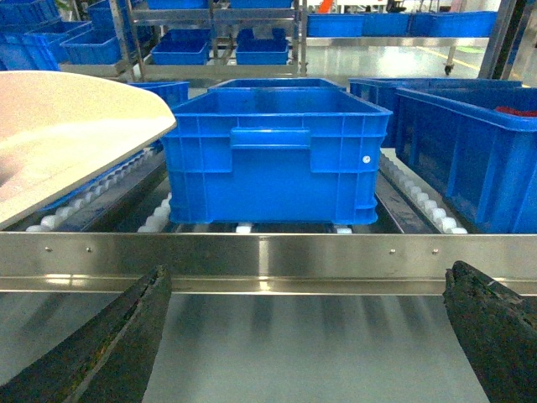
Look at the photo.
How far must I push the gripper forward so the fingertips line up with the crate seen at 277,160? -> I'd say 14.3 in.
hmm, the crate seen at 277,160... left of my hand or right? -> Left, no doubt.
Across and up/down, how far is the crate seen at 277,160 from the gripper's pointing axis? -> Shift 0.4 in left and 4.3 in down.
